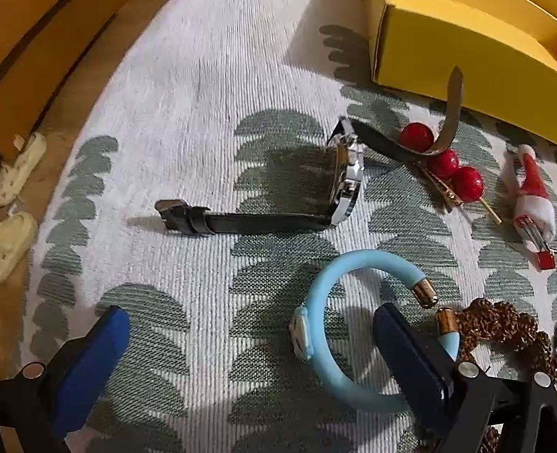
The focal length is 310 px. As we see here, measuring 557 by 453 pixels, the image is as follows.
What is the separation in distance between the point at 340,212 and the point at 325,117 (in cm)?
6.9

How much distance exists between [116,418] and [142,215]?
0.094 meters

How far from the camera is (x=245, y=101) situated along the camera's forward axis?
16.5 cm

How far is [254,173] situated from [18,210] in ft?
2.711

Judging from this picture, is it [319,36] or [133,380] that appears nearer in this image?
[133,380]

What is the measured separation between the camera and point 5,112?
0.483 metres

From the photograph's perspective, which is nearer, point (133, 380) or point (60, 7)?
point (133, 380)

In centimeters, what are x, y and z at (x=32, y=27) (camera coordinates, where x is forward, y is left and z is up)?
(44.6, 59.2, 49.7)

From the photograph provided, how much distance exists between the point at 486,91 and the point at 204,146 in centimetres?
17.6

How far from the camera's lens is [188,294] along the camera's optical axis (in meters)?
0.117

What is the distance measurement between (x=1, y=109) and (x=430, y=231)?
0.851 metres

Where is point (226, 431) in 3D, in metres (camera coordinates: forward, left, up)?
(0.093, 0.017, -0.075)

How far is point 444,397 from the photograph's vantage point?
0.200ft

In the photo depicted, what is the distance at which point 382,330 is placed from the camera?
101mm

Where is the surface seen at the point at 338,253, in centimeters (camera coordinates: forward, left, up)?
(13.2, -2.6, -1.2)

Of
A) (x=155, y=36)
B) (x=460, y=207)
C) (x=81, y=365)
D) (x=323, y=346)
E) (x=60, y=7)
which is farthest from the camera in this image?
(x=60, y=7)

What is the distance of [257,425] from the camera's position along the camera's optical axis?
94mm

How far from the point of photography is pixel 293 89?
0.546 feet

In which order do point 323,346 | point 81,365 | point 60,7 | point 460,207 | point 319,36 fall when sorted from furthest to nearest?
point 60,7, point 319,36, point 460,207, point 323,346, point 81,365

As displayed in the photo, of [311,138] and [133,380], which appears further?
[311,138]

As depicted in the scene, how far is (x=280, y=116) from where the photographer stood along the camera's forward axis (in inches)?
6.25

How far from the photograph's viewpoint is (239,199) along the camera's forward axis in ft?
0.456

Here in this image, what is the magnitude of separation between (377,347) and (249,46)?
0.197 m
